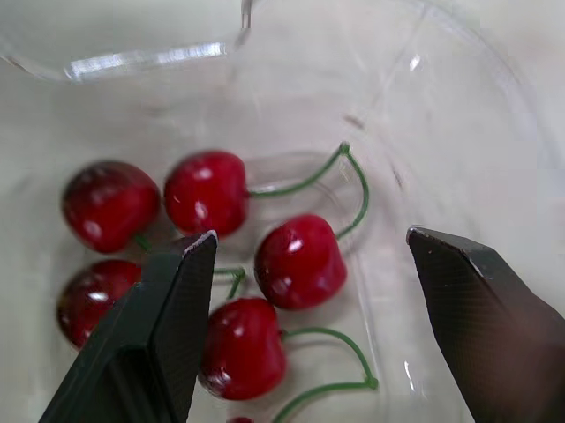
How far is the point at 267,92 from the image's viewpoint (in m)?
0.148

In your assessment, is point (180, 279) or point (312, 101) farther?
point (312, 101)

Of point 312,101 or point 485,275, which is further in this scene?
point 312,101

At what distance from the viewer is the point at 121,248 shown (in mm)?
123

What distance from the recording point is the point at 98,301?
109 millimetres

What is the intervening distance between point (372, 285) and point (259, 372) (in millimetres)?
53

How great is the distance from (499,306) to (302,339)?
0.079 m

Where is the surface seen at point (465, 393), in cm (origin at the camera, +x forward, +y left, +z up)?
(7.3, -3.9, -3.9)

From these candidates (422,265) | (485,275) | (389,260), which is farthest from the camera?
(389,260)

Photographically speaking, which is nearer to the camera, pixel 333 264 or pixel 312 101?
pixel 333 264

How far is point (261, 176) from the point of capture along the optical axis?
14.0 centimetres

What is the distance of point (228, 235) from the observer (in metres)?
0.124

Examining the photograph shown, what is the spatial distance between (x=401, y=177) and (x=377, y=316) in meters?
0.055

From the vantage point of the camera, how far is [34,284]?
0.132m

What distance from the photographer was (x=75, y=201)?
116mm

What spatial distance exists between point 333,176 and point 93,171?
88 millimetres

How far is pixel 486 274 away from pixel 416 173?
7.6cm

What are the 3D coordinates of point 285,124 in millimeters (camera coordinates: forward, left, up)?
(142, -1, 36)

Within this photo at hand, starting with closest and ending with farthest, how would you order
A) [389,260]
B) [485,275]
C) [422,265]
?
1. [485,275]
2. [422,265]
3. [389,260]

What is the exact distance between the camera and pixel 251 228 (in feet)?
0.450

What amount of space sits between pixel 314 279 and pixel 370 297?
1.28 inches

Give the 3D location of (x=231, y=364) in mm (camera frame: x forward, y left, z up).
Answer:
(105, 16, -46)

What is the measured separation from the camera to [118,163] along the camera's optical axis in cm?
12.5
